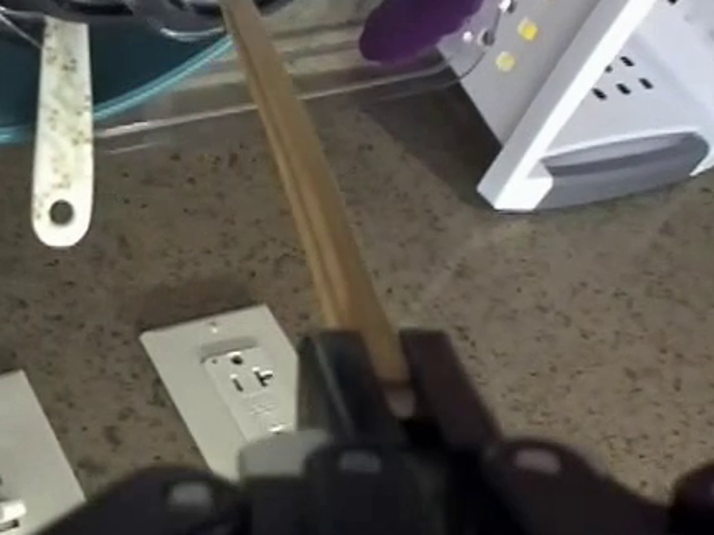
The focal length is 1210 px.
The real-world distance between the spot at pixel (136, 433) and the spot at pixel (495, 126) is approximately 29 cm.
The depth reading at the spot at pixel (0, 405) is 49 cm.
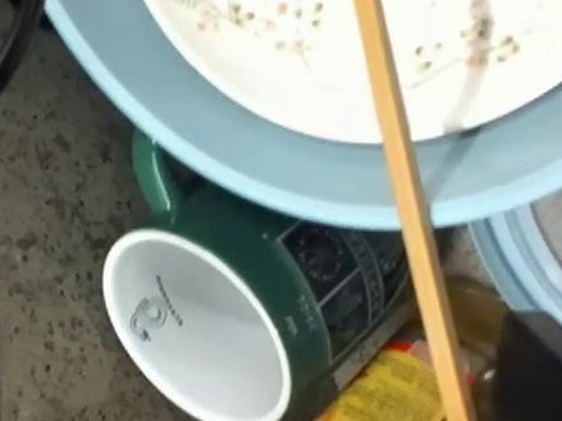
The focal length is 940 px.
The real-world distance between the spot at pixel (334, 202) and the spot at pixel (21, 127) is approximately 13 cm.
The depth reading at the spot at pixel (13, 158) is 34 cm.
